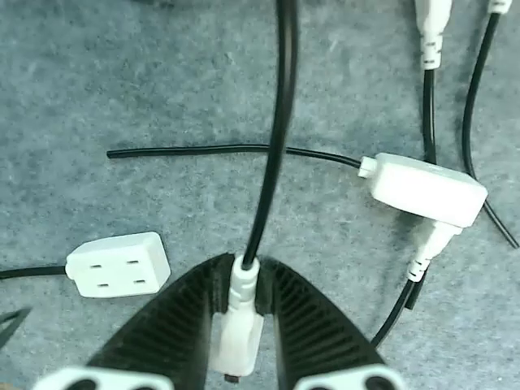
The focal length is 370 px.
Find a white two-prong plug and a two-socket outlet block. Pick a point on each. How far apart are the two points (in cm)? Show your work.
White two-prong plug: at (237, 321), depth ≈ 11.1 cm
Two-socket outlet block: at (118, 263), depth ≈ 19.0 cm
Difference in the image plane ≈ 6.8 cm
Depth difference = 19.0 - 11.1 = 7.9 cm
Straight-line distance = sqrt(difference in the image plane^2 + depth difference^2) = sqrt(6.8^2 + 7.9^2) = 10.4 cm
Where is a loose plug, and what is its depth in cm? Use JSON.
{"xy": [431, 36], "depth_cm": 15.8}
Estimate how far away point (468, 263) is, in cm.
20.6
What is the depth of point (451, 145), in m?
0.186
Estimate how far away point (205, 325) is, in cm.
9.7
